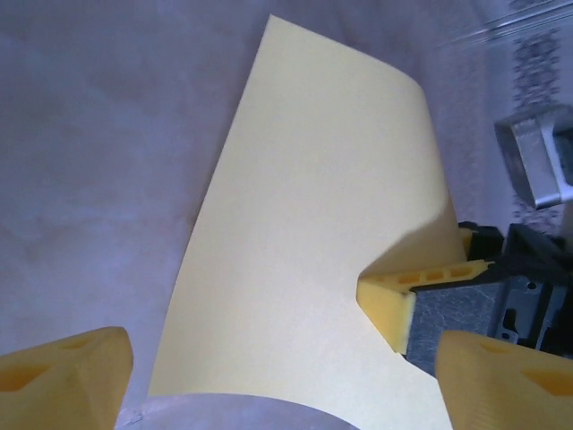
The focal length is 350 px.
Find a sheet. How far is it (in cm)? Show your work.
Pixel: (313, 224)
Opposite edges: (202, 204), (463, 246)
Size in the image = sqrt((463 - 202)^2 + (246 - 204)^2) = 264 px
True size: about 14.4 cm
Depth = focal length * true size / size in the image = 350 * 14.4 / 264 = 19.1 cm
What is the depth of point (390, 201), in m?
0.185
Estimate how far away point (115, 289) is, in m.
0.164
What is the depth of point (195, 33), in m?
0.197
